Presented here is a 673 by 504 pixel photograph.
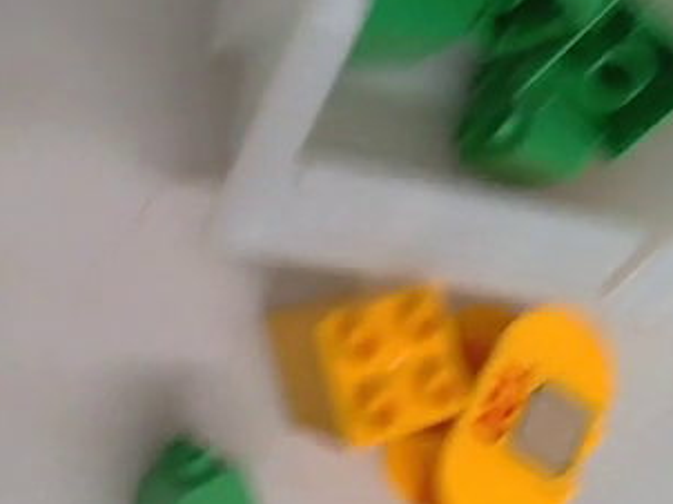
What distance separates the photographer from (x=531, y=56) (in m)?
0.219

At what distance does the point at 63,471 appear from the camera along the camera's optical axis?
0.207 meters

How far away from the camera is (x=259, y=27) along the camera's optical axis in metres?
0.211

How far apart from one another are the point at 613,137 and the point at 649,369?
93 millimetres

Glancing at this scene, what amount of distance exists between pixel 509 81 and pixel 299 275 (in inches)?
2.83

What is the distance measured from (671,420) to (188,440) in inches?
6.19

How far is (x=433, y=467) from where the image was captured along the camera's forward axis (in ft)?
0.730

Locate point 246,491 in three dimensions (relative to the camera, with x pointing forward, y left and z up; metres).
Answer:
(0.195, 0.020, -0.054)

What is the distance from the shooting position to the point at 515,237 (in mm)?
215

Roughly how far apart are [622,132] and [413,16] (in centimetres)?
5.7

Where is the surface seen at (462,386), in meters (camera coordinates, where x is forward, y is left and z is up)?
(0.212, -0.029, -0.032)

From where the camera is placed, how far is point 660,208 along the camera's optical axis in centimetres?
22.9

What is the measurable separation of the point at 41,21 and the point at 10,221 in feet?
0.164

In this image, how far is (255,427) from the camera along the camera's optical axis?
0.229 m

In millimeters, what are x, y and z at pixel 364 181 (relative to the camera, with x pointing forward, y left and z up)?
(196, -6, 15)

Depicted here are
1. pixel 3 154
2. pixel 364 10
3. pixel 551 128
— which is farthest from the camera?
pixel 551 128

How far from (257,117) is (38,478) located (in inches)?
4.10

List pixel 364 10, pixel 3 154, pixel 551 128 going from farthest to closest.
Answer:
pixel 551 128 > pixel 3 154 > pixel 364 10

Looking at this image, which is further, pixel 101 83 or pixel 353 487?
pixel 353 487

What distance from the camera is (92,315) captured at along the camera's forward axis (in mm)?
212

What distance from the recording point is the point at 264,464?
0.229 m

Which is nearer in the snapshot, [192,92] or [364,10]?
[364,10]

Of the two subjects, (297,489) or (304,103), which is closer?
(304,103)
